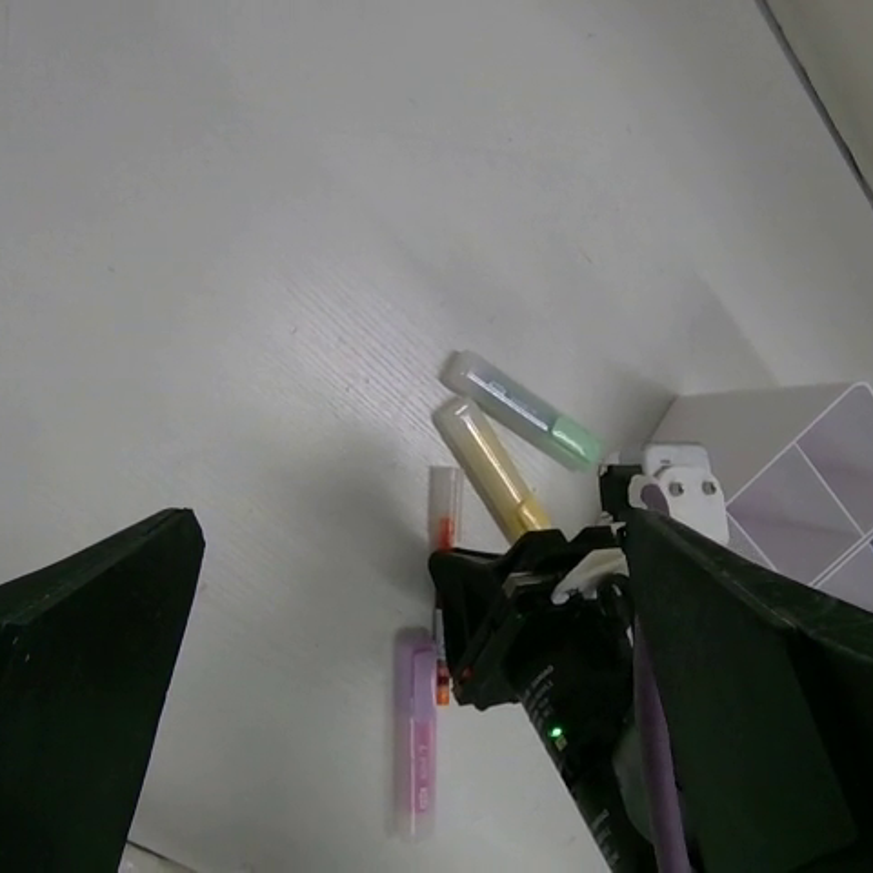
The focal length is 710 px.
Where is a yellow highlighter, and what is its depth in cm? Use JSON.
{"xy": [473, 441], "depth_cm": 41.9}
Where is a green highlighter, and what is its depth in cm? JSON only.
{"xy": [526, 413], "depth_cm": 43.3}
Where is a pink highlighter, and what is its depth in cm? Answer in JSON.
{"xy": [417, 659], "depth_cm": 40.5}
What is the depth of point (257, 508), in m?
0.369
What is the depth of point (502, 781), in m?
0.450
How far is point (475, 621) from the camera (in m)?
0.361
